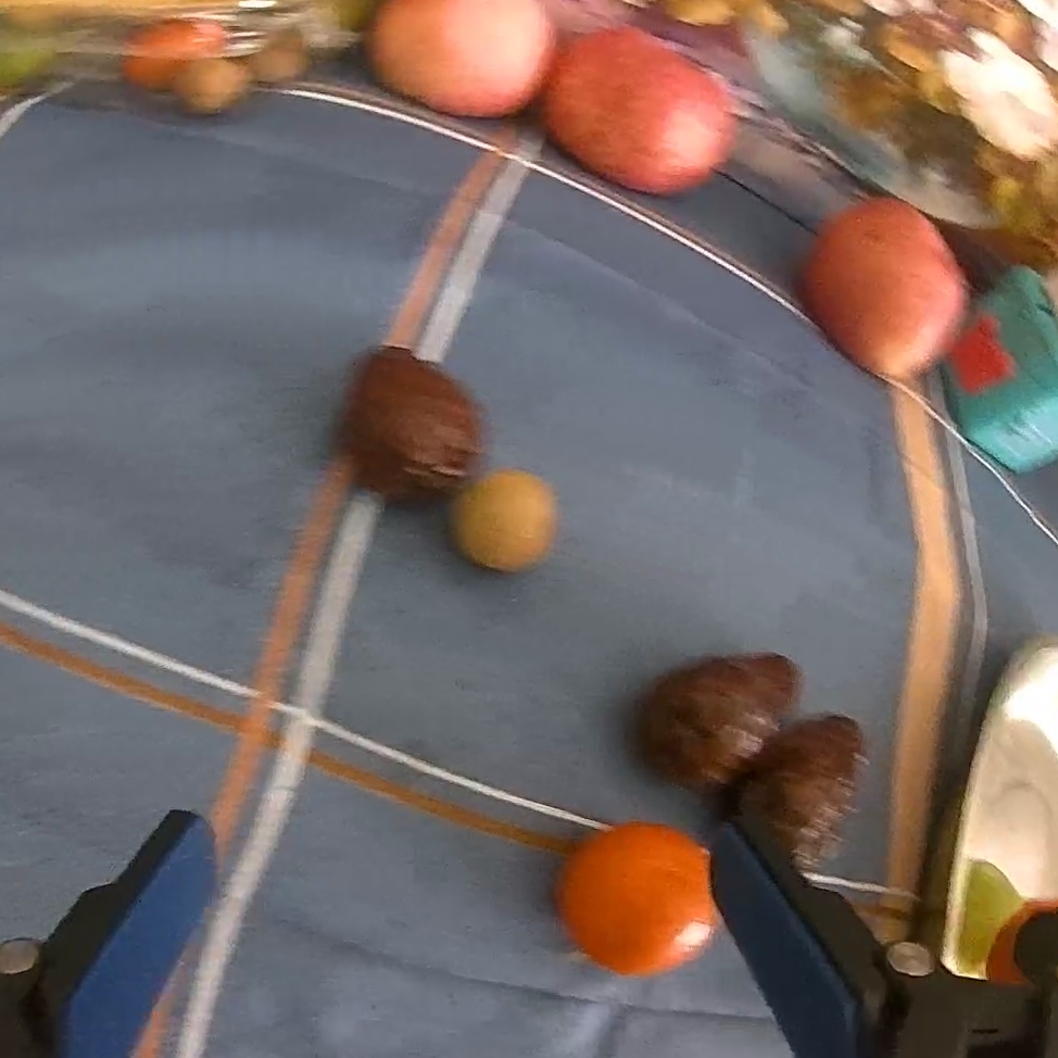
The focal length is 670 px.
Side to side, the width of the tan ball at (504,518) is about 25 mm.
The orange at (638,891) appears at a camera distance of 131 mm.
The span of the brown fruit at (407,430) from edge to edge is 34 mm.
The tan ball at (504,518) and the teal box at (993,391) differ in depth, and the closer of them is the tan ball.
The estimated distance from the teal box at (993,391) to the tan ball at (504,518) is 292 mm.
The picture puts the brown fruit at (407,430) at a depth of 143 mm.
